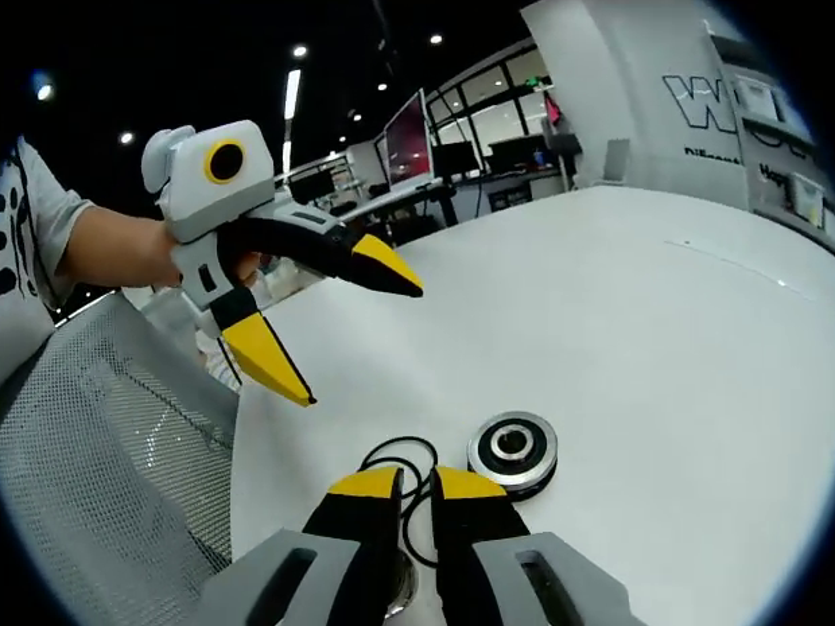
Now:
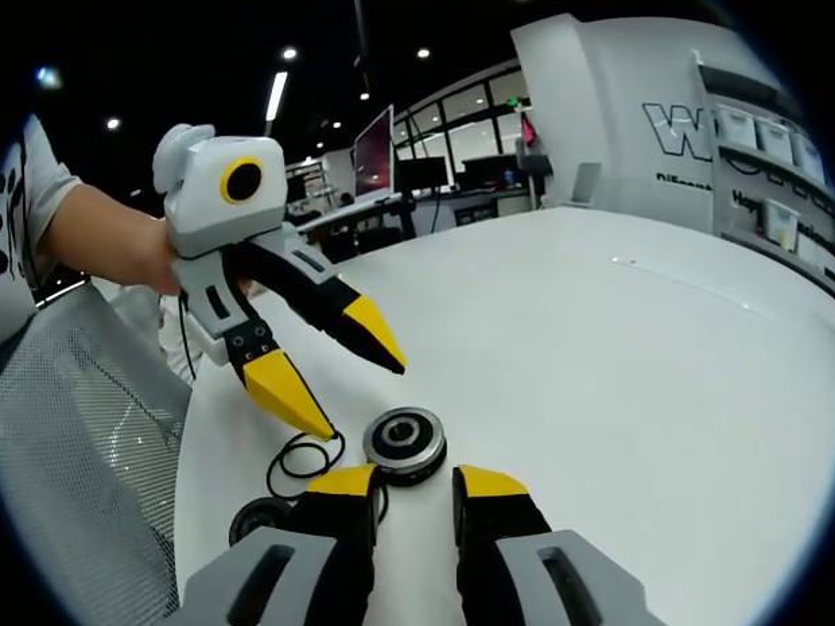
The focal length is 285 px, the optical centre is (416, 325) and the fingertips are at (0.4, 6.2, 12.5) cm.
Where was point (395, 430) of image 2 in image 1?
[504, 439]
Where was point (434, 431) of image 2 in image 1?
[546, 439]
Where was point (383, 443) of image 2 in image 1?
[493, 456]
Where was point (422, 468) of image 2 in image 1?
[538, 481]
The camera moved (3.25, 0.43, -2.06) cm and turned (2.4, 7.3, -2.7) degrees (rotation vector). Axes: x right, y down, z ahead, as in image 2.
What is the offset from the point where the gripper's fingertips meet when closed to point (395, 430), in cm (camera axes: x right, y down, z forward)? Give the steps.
In image 1: (504, 439)
Lens distortion: too large to triangulate
Estimated depth ≈ 13.8 cm
Right of the camera ≈ -1.1 cm
Down from the camera ≈ 5.3 cm
Offset = (right, down, depth) - fingertips = (-1.1, 5.3, 13.8) - (0.4, 6.2, 12.5) = (-1.5, -0.9, 1.3) cm
Would the fingertips close on that exact spot? maybe
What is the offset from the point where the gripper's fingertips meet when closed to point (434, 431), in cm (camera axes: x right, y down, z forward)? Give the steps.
In image 1: (546, 439)
Lens distortion: too large to triangulate
Estimated depth ≈ 13.4 cm
Right of the camera ≈ 0.9 cm
Down from the camera ≈ 5.2 cm
Offset = (right, down, depth) - fingertips = (0.9, 5.2, 13.4) - (0.4, 6.2, 12.5) = (0.5, -1.0, 0.9) cm
Would the fingertips close on that exact spot? maybe
